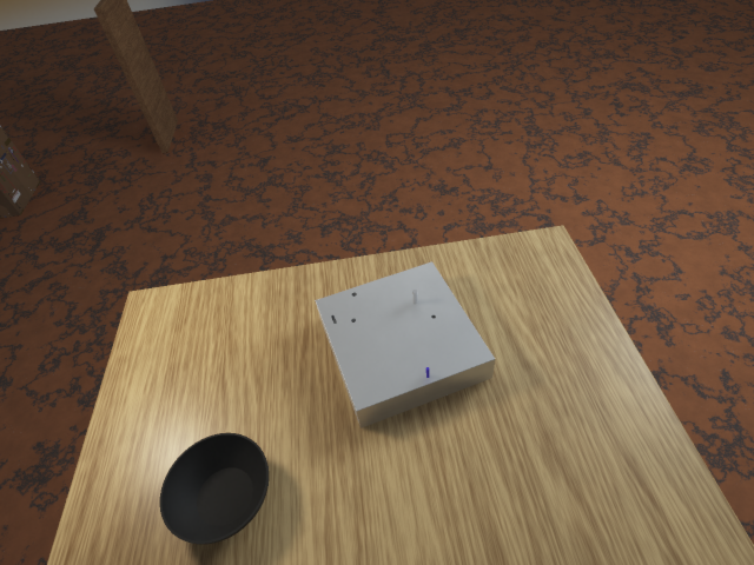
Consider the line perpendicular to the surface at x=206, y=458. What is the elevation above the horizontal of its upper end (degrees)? 40
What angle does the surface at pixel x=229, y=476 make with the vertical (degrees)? 90
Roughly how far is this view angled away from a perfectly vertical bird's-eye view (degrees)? 43
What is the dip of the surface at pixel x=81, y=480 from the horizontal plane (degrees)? 0
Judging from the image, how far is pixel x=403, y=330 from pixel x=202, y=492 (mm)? 321
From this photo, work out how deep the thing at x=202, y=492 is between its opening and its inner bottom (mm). 37
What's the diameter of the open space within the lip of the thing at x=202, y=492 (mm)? 119
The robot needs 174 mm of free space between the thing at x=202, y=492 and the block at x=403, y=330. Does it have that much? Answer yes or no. no
